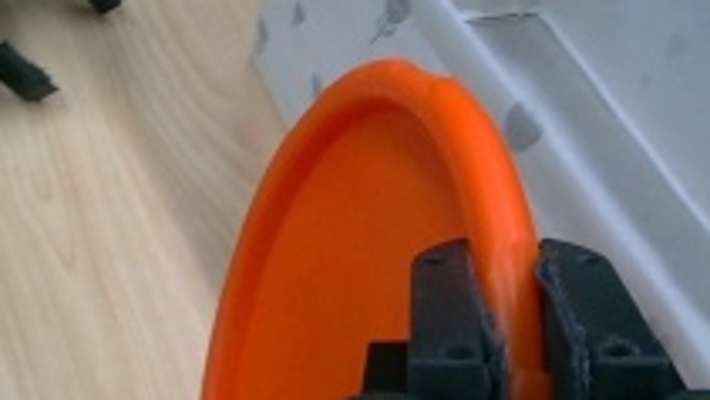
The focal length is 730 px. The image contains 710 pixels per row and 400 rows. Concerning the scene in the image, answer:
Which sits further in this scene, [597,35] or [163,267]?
[597,35]

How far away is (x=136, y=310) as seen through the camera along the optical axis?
406 mm

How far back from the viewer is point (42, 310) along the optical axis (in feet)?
1.31

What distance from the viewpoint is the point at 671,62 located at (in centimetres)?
52.4

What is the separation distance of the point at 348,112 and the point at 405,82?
3.4 centimetres

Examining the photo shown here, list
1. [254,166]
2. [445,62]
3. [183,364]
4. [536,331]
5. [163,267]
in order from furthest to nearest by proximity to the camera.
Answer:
[254,166], [163,267], [183,364], [445,62], [536,331]

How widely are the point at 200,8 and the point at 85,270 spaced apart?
23.5cm

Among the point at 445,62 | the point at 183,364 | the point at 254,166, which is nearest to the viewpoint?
the point at 445,62

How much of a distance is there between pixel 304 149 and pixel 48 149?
29.5cm

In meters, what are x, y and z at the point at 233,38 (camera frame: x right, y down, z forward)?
(-0.085, -0.116, 0.551)

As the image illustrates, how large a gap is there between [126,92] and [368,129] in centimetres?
33.9

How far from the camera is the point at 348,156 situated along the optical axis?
211mm

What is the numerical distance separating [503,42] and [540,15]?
54mm

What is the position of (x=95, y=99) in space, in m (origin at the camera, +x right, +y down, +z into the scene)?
(-0.162, -0.063, 0.494)

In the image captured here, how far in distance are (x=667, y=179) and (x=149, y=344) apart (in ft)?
1.27

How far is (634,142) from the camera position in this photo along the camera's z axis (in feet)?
1.83

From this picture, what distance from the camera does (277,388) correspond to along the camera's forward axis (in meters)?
0.23

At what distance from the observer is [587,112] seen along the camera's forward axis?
56.8cm

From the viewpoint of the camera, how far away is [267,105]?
1.693 ft

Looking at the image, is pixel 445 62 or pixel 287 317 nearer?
pixel 287 317

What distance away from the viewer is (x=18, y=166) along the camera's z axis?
17.82 inches

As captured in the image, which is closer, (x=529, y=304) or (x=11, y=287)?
(x=529, y=304)

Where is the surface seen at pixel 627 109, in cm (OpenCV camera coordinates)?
(21.9, -7.3, 57.0)
